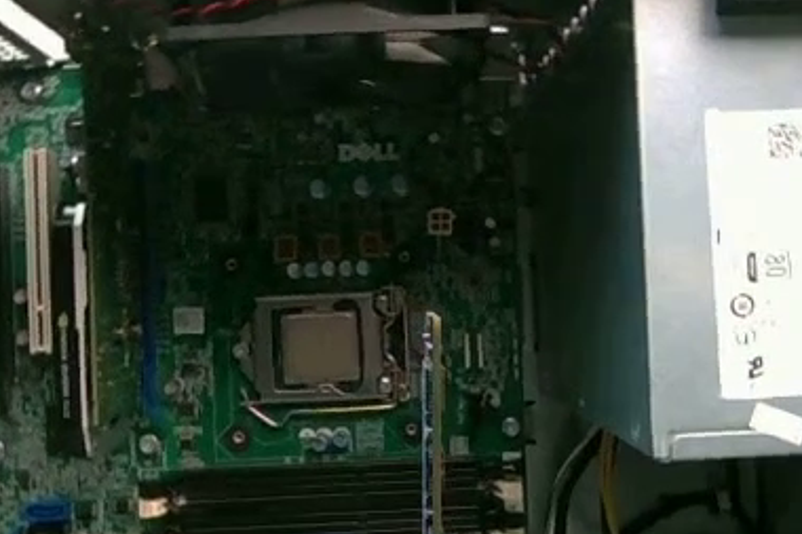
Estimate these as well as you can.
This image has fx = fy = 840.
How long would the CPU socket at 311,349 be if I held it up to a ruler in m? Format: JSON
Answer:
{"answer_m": 0.073}
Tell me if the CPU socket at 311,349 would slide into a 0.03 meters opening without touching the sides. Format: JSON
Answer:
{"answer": false}
